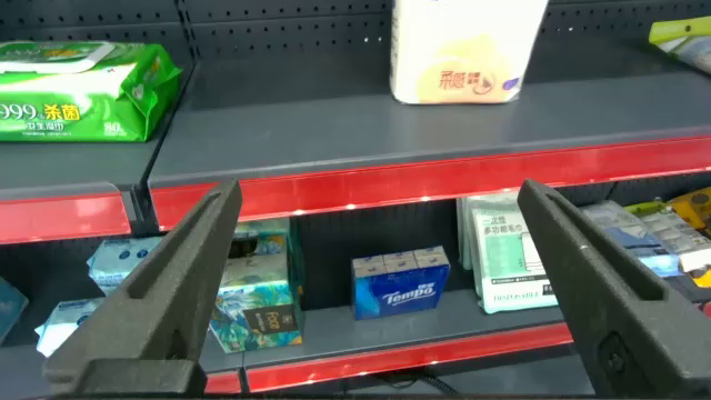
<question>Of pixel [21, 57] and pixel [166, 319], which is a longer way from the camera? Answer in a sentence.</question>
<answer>Pixel [21, 57] is further away.</answer>
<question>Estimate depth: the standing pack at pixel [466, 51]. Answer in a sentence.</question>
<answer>Its depth is about 0.38 m.</answer>
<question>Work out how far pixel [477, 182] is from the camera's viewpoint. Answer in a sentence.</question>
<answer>Its depth is about 0.35 m.</answer>
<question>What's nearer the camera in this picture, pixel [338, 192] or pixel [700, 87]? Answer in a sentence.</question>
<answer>It looks like pixel [338, 192] is nearer.</answer>
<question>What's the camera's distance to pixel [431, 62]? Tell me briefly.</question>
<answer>About 0.39 m.</answer>
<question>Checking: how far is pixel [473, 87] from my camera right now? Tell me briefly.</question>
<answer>Looks like 0.41 m.</answer>
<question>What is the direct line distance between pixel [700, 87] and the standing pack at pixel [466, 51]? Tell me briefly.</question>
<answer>0.31 m or so.</answer>
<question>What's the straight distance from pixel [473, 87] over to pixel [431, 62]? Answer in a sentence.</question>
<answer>I get 0.06 m.</answer>
